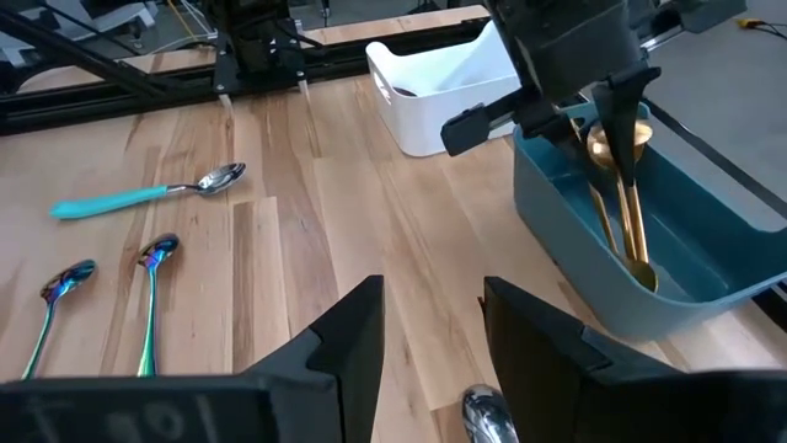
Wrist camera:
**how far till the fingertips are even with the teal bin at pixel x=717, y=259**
200mm.

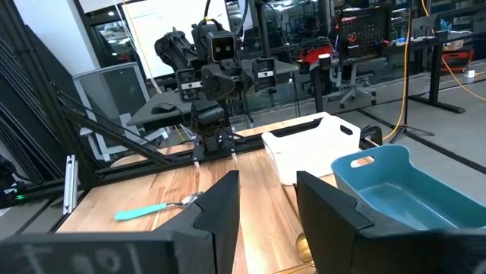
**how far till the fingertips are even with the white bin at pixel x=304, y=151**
358mm.

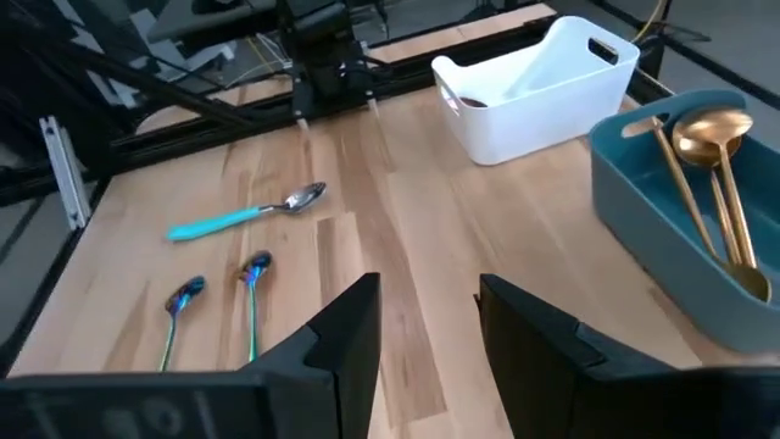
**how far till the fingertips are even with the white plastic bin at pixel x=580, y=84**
327mm.

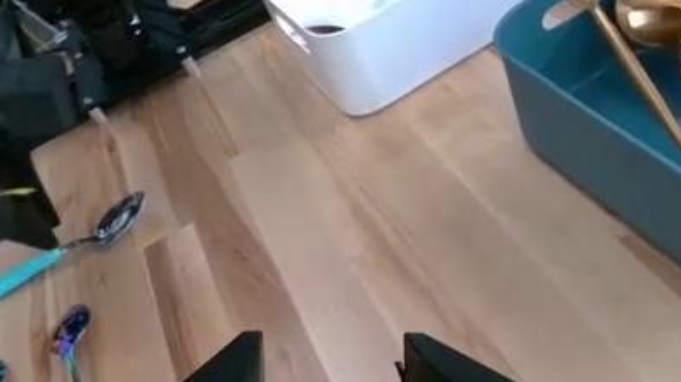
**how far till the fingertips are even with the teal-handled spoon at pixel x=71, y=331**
256mm.

